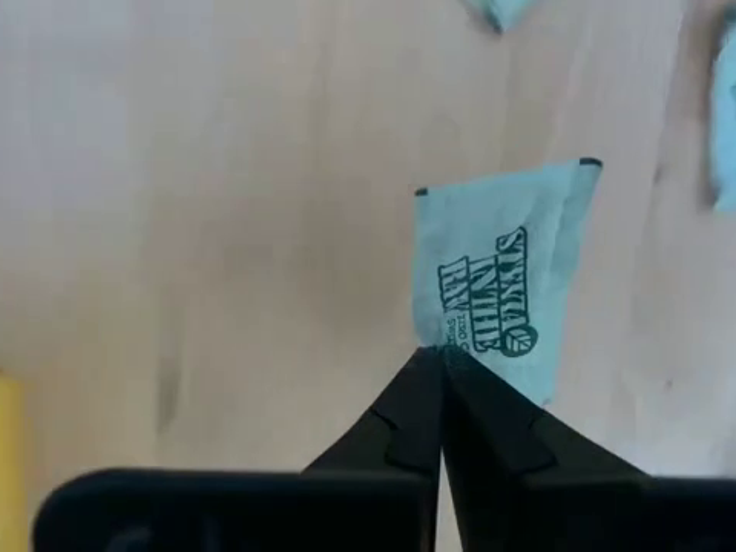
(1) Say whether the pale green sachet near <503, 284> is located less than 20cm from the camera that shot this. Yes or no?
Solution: yes
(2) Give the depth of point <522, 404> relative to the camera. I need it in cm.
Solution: 7.5cm, roughly.
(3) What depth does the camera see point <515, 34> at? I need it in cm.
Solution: 12.9cm from the camera.
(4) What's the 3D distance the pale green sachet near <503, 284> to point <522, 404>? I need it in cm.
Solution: Roughly 3.6cm.
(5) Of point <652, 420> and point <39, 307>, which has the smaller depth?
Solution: It looks like point <39, 307> is nearer.
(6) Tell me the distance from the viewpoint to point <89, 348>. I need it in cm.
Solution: The camera is 13.3cm from point <89, 348>.
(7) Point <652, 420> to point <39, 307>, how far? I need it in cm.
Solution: It comes to 19.0cm.
